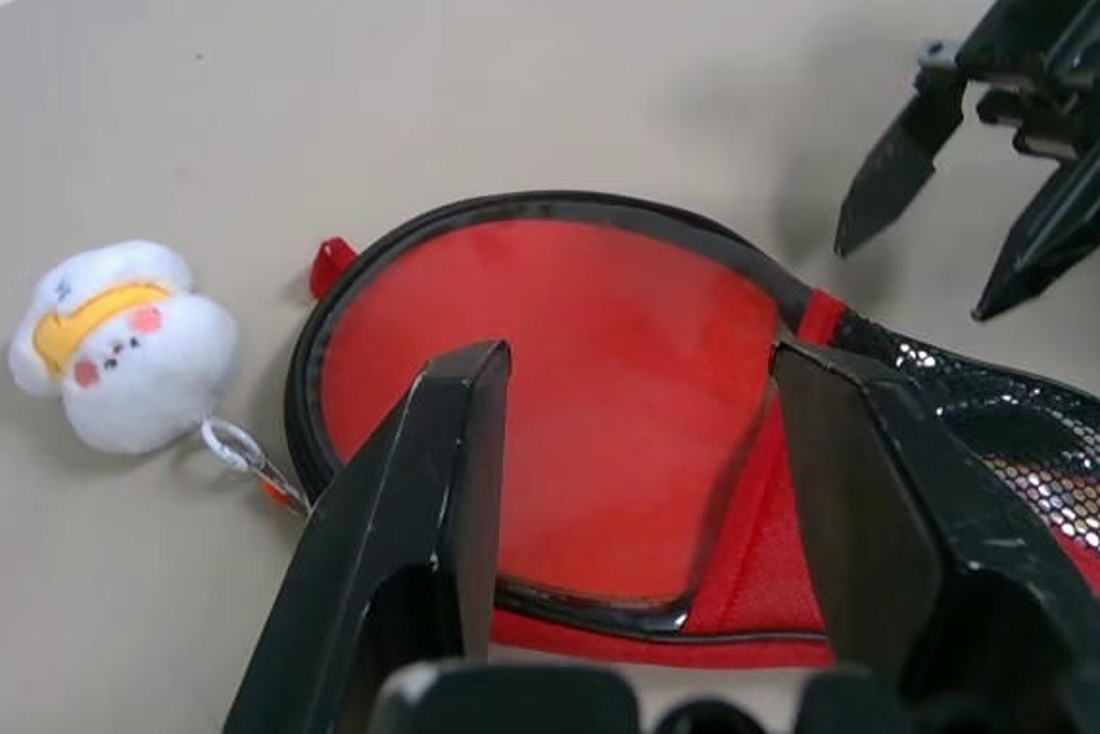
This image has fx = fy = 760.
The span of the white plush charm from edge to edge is 6.6 cm.
